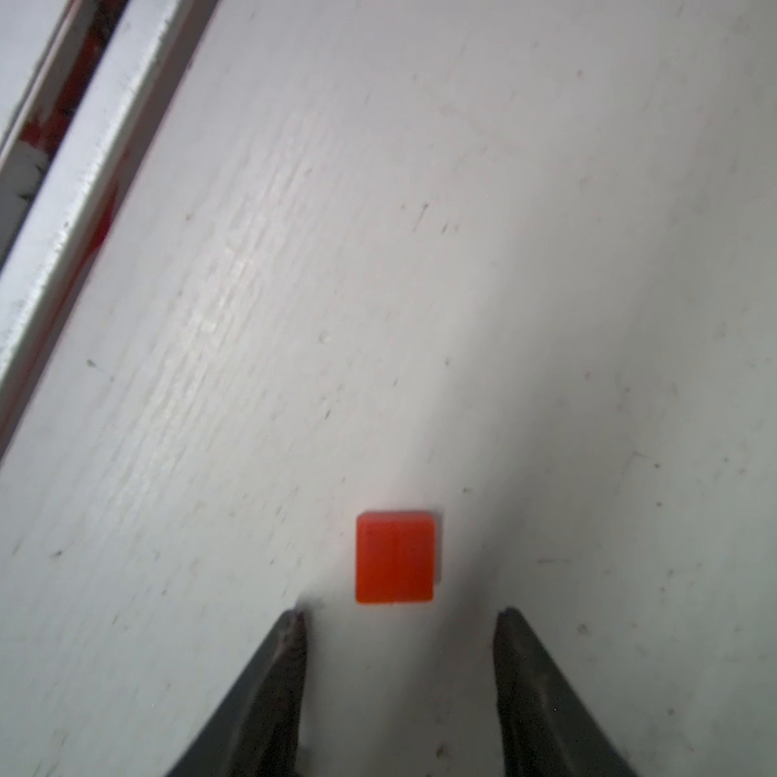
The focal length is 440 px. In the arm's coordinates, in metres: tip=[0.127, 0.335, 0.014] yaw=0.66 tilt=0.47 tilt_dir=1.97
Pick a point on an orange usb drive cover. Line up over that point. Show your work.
Orange usb drive cover: at (394, 557)
Spot straight below the gripper: (400, 620)
Error right in the image: about -0.003 m
Error up in the image: about 0.015 m
Image right, in the arm's axes = (cos(yaw), sin(yaw)) = (cos(0.66), sin(0.66)) = (0.790, 0.613)
Image up, in the arm's axes = (-sin(yaw), cos(yaw)) = (-0.613, 0.790)
Move = error right * image right + error up * image up = -0.003 * (0.790, 0.613) + 0.015 * (-0.613, 0.790) = (-0.012, 0.010) m
Goal = tip + move = (0.127, 0.335) + (-0.012, 0.010) = (0.115, 0.345) m
Length of the move = sqrt((-0.012)^2 + 0.010^2) = 0.016 m
Lined up before the move (within 0.02 m)? 0.016 < 0.02, so yes
